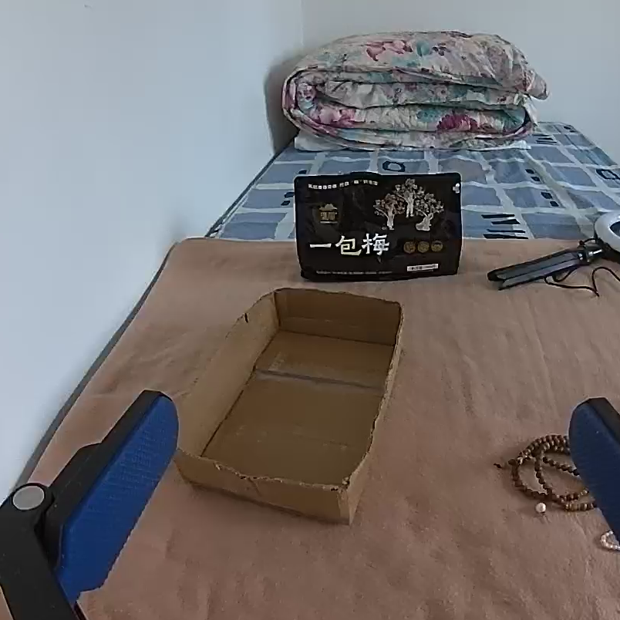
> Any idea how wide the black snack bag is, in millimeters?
About 151 mm.
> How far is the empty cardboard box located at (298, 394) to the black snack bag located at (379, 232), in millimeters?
About 270 mm.
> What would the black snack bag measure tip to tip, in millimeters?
About 236 mm.
